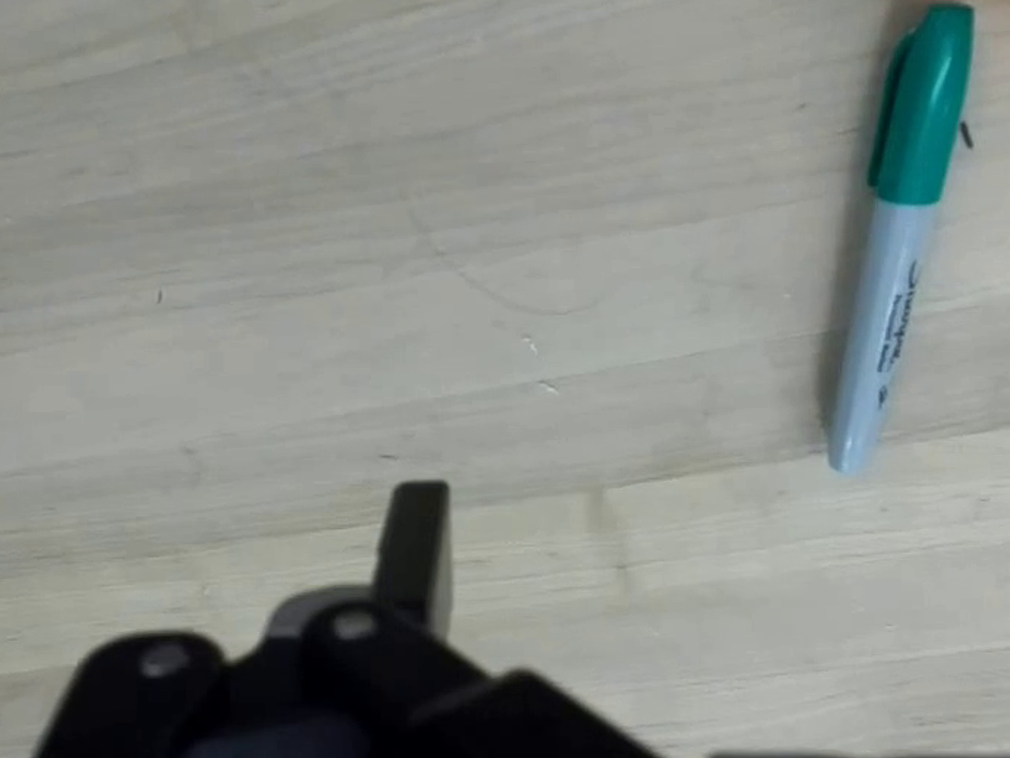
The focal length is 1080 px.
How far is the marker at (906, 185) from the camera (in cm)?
30.3
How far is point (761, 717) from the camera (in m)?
0.393
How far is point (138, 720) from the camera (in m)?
0.097
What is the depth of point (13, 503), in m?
0.385
